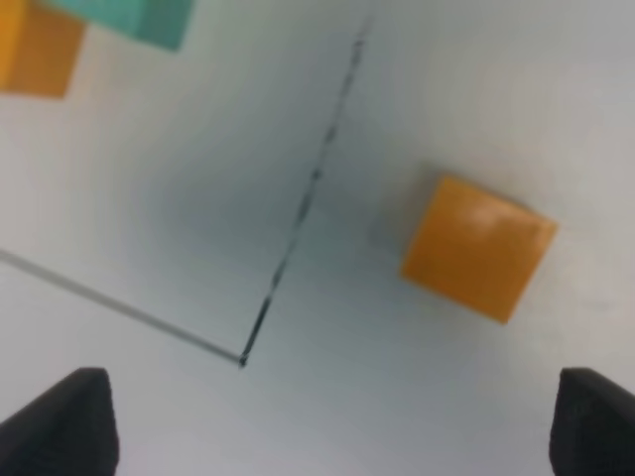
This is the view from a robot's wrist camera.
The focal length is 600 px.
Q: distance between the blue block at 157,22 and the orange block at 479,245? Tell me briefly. I'd say 15 centimetres.
